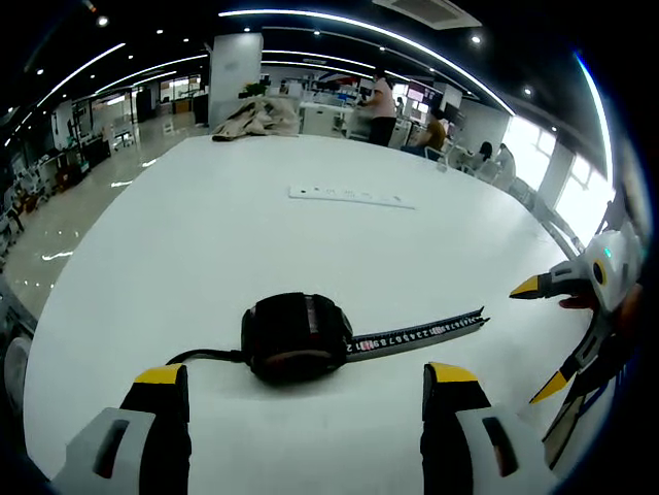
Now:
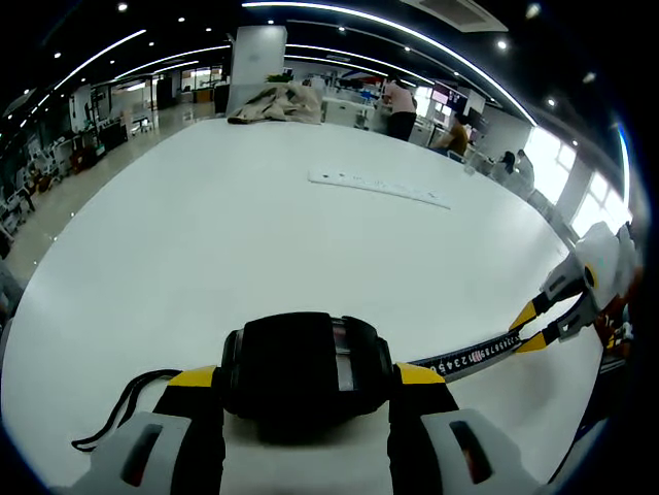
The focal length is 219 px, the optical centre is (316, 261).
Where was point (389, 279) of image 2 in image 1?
[360, 275]
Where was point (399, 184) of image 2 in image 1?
[370, 191]
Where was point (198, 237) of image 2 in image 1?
[205, 253]
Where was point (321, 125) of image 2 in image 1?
[299, 137]
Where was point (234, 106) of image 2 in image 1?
[215, 121]
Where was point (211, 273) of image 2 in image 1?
[221, 280]
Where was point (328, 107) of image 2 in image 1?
[306, 113]
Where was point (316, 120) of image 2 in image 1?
[294, 131]
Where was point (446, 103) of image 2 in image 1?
[422, 100]
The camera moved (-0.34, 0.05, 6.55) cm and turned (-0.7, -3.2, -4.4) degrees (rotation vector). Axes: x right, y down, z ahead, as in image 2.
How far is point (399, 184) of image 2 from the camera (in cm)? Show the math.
Match in image 1: (370, 191)
Lens distortion: too large to triangulate
Estimated depth ≈ 41.4 cm
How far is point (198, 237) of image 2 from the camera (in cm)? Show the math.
Match in image 1: (205, 253)
Lens distortion: too large to triangulate
Estimated depth ≈ 22.1 cm
